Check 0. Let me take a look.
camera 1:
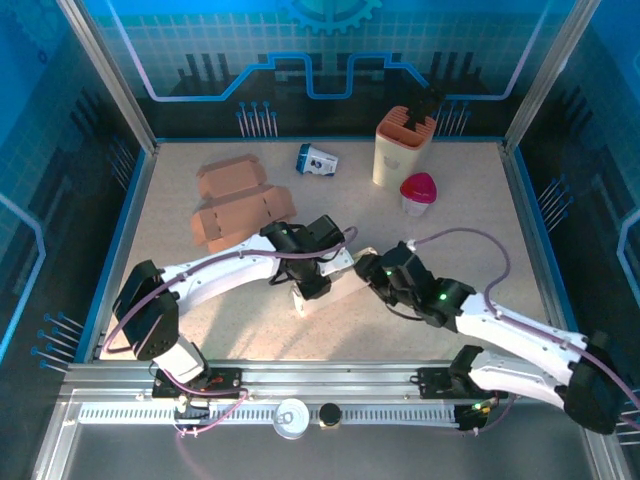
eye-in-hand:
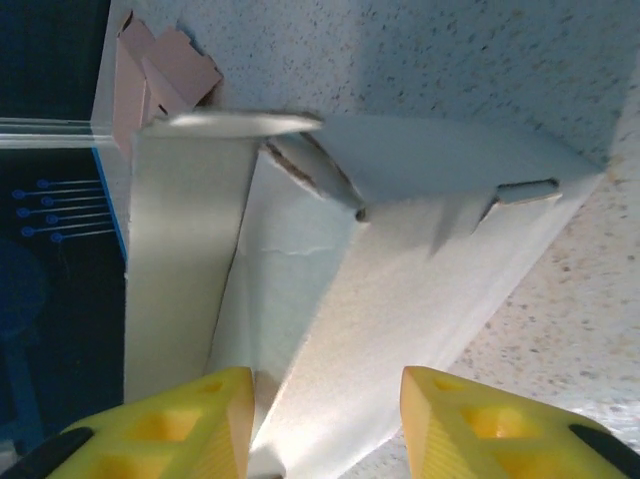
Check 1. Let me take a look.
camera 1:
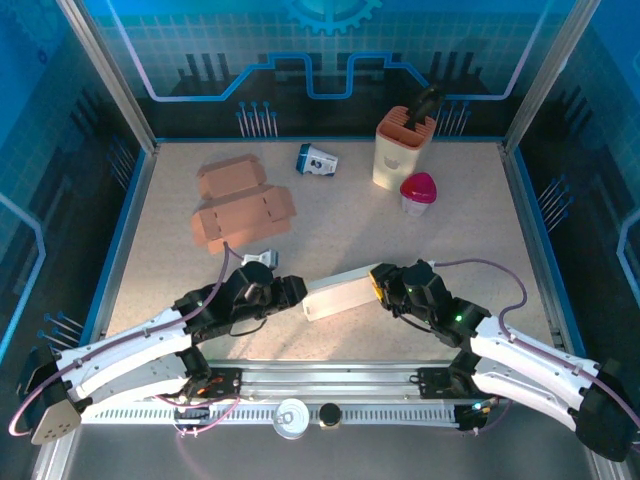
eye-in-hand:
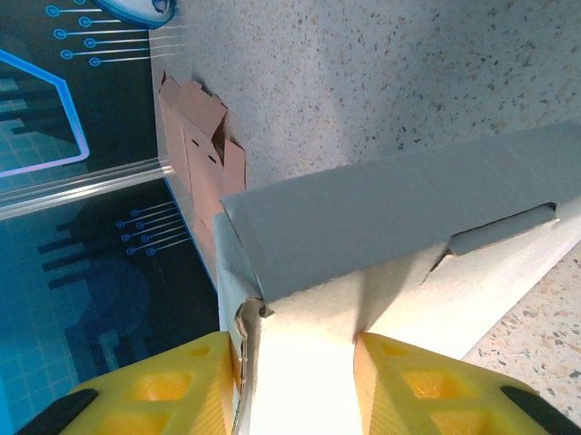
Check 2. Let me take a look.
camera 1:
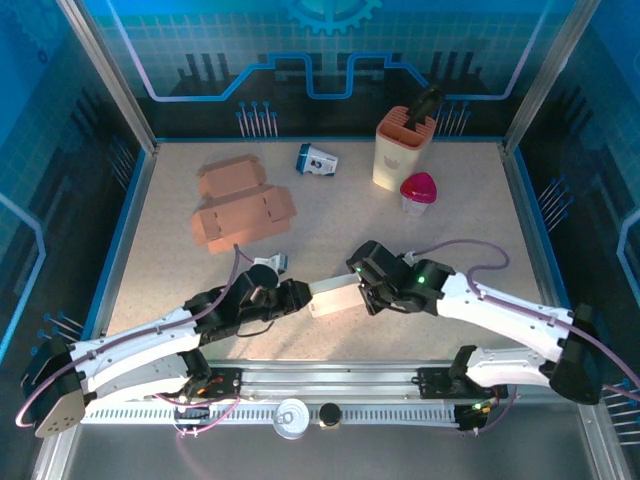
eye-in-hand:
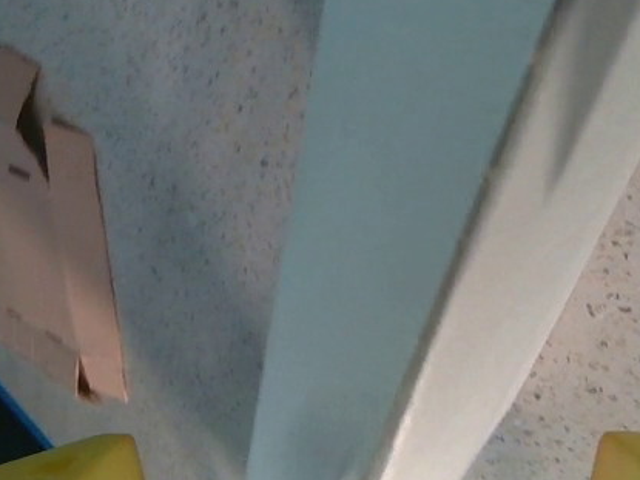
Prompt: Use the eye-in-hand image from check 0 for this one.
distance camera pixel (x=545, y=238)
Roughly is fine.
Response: The camera is 150 mm from pixel (x=545, y=238).

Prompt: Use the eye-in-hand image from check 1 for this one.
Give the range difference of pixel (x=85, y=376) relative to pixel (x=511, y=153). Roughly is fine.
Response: Something like 579 mm.

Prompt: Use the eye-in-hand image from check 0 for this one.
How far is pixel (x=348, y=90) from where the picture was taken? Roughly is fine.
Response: It's about 232 mm away.

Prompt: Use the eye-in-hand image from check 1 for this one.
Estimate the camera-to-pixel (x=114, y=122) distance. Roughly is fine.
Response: About 742 mm from the camera.

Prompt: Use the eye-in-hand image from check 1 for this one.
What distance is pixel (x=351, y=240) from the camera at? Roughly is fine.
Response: About 71 mm from the camera.

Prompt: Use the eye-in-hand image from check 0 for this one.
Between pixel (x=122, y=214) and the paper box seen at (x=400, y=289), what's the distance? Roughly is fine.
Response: Looks like 679 mm.

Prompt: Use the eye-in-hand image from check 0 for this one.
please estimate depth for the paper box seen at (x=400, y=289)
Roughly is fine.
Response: 89 mm from the camera.

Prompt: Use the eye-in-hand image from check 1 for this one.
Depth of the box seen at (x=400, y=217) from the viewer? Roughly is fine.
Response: Approximately 76 mm.

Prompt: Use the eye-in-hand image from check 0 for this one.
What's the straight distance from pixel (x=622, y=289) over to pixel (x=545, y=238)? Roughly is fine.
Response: They're about 33 mm apart.

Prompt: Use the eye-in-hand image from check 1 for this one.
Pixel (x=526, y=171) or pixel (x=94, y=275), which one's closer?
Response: It looks like pixel (x=526, y=171) is nearer.

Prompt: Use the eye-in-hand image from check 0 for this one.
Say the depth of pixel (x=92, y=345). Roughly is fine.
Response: Roughly 659 mm.

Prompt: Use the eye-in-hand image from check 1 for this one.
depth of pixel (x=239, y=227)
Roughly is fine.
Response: It's roughly 70 mm from the lens.

